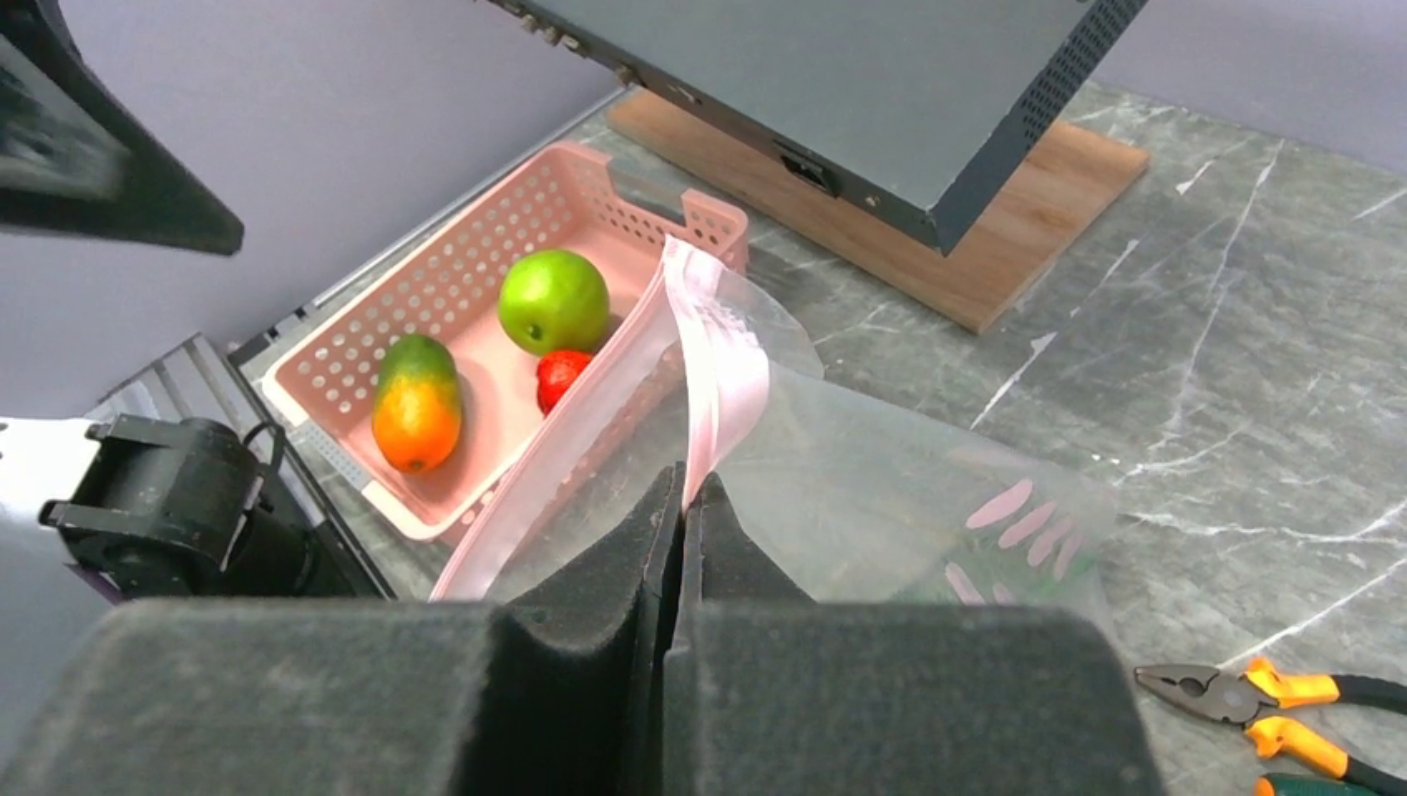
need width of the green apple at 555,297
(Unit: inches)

About 3.1 in.

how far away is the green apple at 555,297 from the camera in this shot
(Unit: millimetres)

The camera is 500 mm from the green apple at 555,297.

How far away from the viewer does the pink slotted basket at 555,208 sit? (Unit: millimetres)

Around 604 mm.

